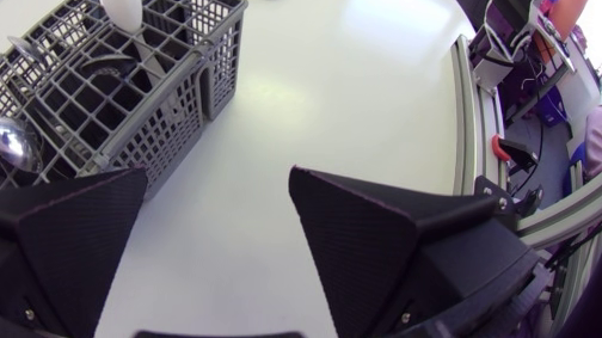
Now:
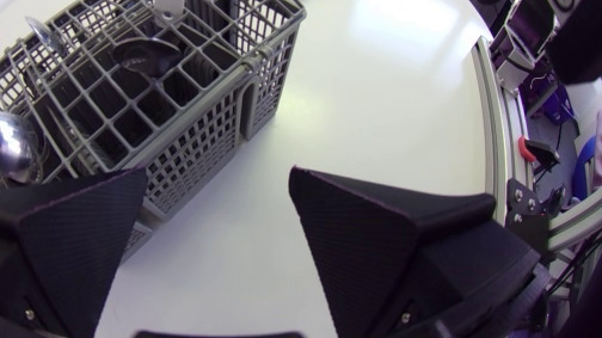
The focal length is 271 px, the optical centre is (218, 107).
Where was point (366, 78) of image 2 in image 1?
[333, 72]
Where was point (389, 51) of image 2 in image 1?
[361, 47]
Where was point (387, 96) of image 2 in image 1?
[354, 90]
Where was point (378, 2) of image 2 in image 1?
[355, 0]
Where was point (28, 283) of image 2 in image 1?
on the gripper
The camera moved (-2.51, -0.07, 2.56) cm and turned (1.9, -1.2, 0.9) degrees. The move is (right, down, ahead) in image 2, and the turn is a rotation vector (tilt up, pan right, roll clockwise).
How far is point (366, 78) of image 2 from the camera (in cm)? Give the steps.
In image 1: (333, 72)
Lens distortion: too large to triangulate
Estimated depth: about 28.2 cm
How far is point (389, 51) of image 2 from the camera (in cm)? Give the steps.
In image 1: (361, 47)
Lens distortion: too large to triangulate
Estimated depth: about 30.6 cm
